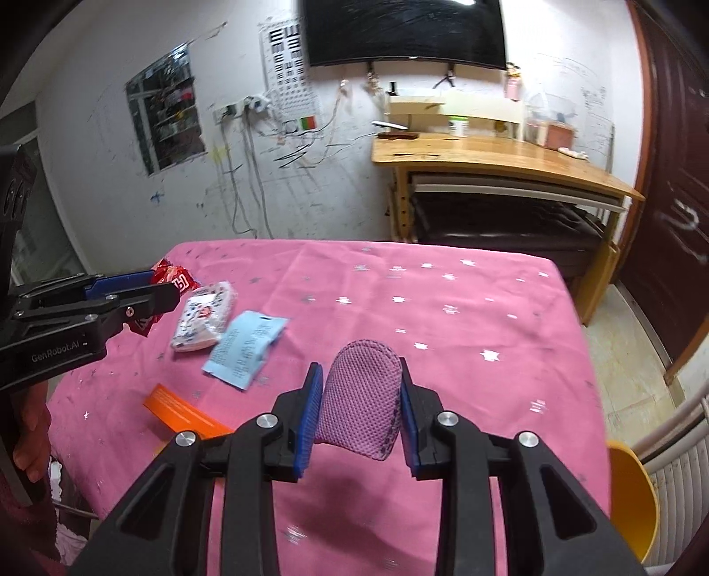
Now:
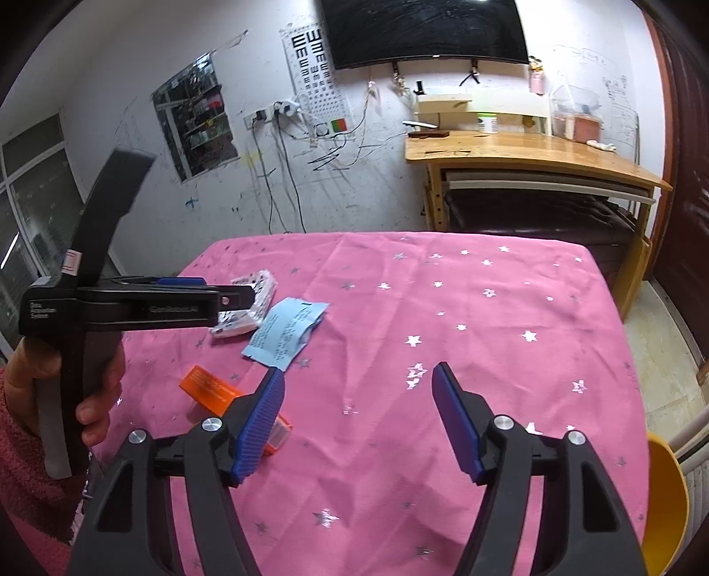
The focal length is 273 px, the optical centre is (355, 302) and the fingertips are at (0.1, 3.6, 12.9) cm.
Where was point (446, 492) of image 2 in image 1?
[407, 509]
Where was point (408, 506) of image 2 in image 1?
[371, 523]
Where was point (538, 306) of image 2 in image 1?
[500, 324]
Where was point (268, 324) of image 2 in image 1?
[228, 339]
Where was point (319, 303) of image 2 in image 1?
[279, 318]
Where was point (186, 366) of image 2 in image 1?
[149, 381]
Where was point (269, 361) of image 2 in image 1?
[229, 378]
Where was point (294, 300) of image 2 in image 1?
[253, 314]
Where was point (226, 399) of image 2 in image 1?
[189, 420]
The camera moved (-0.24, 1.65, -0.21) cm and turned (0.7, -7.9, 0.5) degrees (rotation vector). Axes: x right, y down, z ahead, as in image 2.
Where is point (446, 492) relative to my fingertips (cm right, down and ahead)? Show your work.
Match in image 1: (407, 509)
Lens distortion: too large to triangulate
Depth by eye ≈ 11.3 cm
Right of the camera ≈ 4.8 cm
Down from the camera ≈ 10.1 cm
From the fingertips = (right, down, depth) − fingertips = (4.8, 10.1, 11.3) − (0.1, 3.6, 12.9) = (4.7, 6.5, -1.6) cm
If I closed now, would that point be between the fingertips? no
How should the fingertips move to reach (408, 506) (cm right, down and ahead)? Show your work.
Match in image 1: (371, 523)
Lens distortion: too large to triangulate
Depth by eye ≈ 11.1 cm
Right of the camera ≈ 2.8 cm
Down from the camera ≈ 10.7 cm
From the fingertips = (right, down, depth) − fingertips = (2.8, 10.7, 11.1) − (0.1, 3.6, 12.9) = (2.7, 7.1, -1.8) cm
If I closed now, would that point be between the fingertips? no
